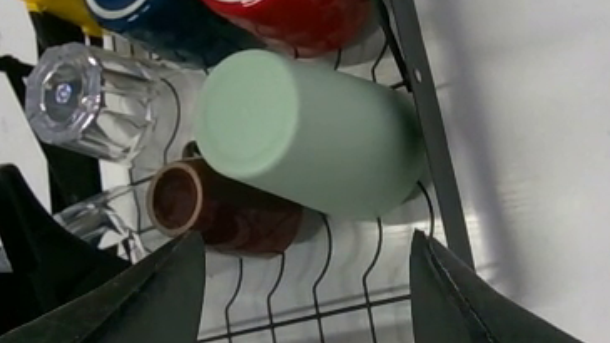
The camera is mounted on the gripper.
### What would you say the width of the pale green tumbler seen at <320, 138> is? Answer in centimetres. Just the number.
6.6

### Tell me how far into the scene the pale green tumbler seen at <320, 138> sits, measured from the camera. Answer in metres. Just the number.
0.302

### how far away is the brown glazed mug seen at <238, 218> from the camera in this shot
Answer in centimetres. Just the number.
37.9

